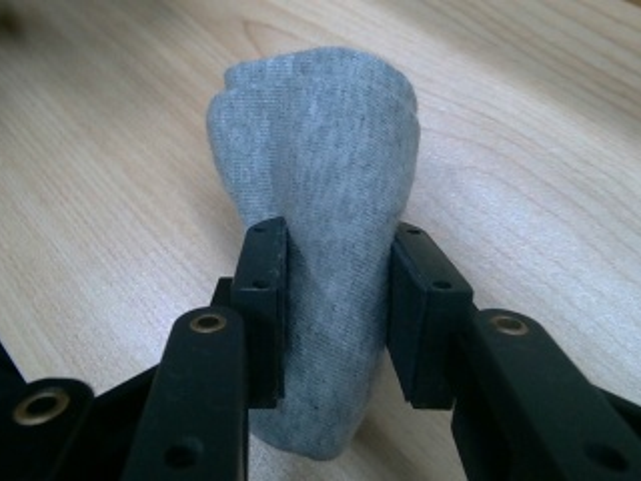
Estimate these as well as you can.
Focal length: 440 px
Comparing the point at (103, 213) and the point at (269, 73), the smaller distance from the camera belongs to the point at (269, 73).
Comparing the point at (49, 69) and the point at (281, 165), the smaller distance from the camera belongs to the point at (281, 165).
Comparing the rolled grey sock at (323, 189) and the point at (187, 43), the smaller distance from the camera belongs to the rolled grey sock at (323, 189).
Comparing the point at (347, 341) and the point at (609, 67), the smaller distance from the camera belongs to the point at (347, 341).
